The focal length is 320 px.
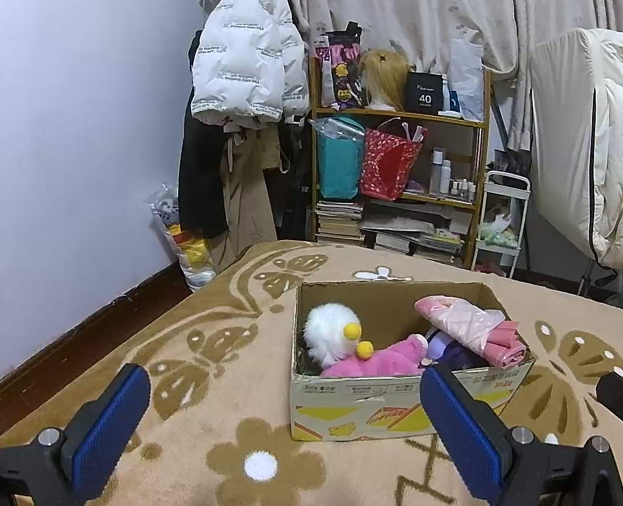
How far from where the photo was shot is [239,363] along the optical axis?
1.297 feet

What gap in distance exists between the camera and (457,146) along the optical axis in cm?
128.6

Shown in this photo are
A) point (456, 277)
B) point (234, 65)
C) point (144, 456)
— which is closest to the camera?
point (144, 456)

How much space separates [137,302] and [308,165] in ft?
3.082

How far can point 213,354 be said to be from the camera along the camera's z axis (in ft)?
1.384

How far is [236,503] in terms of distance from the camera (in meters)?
0.220

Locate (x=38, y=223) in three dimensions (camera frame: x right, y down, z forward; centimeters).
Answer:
(-87.2, -11.3, 76.8)

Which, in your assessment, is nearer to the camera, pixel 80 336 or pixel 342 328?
pixel 342 328

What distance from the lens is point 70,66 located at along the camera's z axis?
72.8cm

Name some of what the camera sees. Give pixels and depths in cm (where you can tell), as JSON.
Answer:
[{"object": "open cardboard box", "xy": [359, 405], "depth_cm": 26.3}, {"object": "white padded chair", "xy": [605, 166]}, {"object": "white jacket", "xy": [248, 72], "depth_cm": 88.8}, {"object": "beige flowered blanket", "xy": [269, 482], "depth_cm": 24.7}, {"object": "wall", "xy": [1, 166]}, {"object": "bookshelf", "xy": [439, 200], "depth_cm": 118.8}]

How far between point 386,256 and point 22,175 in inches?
42.67

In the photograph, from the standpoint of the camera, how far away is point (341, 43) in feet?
3.391

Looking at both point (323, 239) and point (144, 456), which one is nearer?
point (144, 456)

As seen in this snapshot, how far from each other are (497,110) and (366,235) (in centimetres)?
86.1

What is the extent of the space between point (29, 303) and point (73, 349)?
262 millimetres

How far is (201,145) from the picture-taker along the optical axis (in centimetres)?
111.0

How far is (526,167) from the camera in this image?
3.326ft

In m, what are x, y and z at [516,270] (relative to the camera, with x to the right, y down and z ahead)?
(1.020, 0.072, 1.374)
